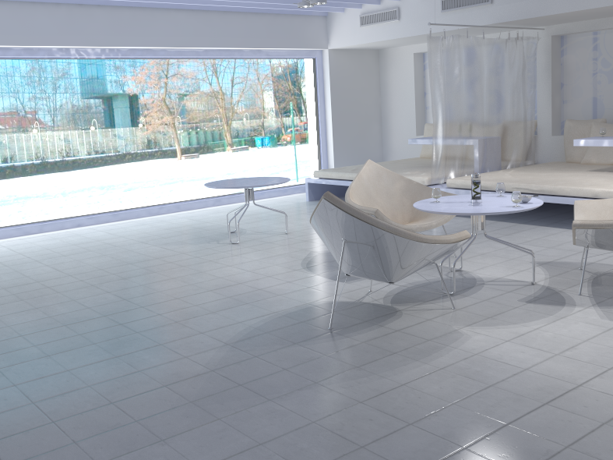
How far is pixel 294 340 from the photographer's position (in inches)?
144

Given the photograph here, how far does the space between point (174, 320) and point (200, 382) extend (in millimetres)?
1016

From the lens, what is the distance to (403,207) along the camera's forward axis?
556 centimetres

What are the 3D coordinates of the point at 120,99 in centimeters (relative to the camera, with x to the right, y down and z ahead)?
(-263, -185, 973)

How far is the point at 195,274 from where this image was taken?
5289mm

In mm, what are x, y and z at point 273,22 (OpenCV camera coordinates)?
(-433, -2751, 9074)

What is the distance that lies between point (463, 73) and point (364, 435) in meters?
5.42

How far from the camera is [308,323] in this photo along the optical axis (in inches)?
155

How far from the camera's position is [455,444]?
2.48 m

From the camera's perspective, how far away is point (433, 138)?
7.22m

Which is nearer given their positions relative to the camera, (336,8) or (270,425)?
(270,425)

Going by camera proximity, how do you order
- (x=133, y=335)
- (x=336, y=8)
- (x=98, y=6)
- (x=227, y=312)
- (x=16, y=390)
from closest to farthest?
(x=16, y=390) → (x=133, y=335) → (x=227, y=312) → (x=98, y=6) → (x=336, y=8)

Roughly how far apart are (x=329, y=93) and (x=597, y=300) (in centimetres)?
639

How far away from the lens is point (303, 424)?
8.86ft

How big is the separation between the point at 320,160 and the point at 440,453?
7.82m

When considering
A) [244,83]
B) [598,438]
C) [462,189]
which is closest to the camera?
[598,438]

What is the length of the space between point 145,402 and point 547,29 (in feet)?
22.8

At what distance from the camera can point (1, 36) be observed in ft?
23.1

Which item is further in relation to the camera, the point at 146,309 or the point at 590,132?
the point at 590,132

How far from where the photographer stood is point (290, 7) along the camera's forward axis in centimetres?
877

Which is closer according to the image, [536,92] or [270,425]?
[270,425]

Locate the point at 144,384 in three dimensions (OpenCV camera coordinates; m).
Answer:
(-0.74, 0.71, 3.19)

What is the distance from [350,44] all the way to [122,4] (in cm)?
311
